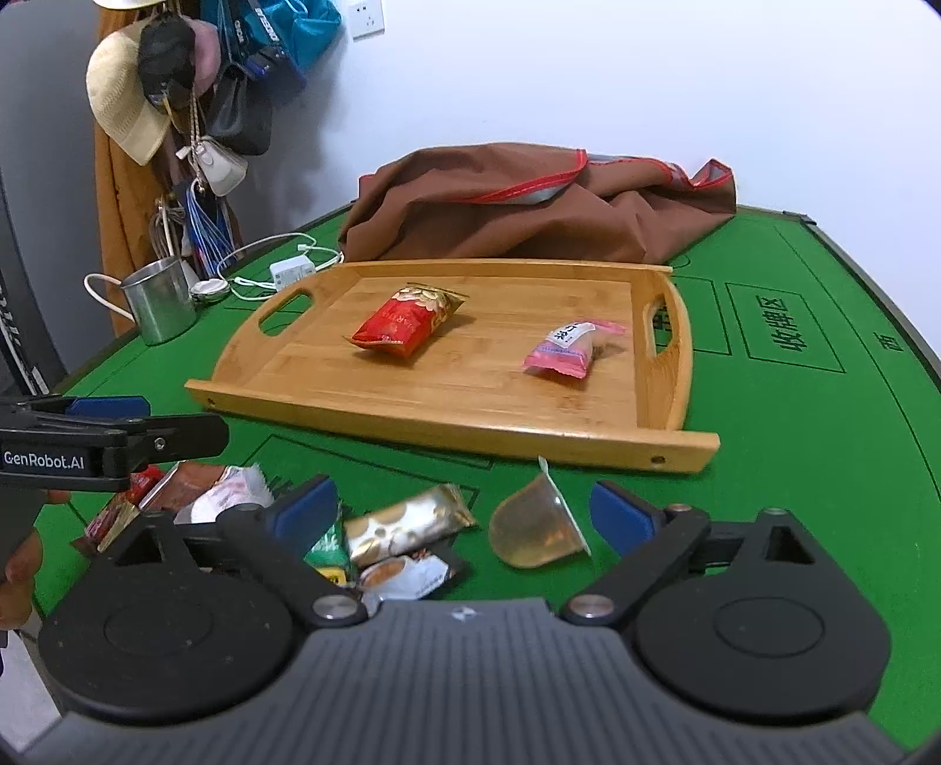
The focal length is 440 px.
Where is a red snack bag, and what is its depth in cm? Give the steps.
Pixel: (416, 309)
Edge pixels: (389, 299), (426, 339)
Apparent size = √((426 - 389)² + (339 - 299)²) = 54 px
True size ≈ 4.4 cm
Depth = focal length × true size / apparent size = 440 × 4.4 / 54 = 35.9 cm
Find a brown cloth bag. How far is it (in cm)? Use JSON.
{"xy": [491, 200], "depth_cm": 41.9}
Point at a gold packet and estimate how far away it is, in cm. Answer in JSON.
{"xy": [410, 524], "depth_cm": 20.2}
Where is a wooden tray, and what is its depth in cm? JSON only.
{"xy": [465, 394], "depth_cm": 29.1}
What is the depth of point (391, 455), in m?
0.265
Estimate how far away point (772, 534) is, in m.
0.072
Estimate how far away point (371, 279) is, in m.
0.490
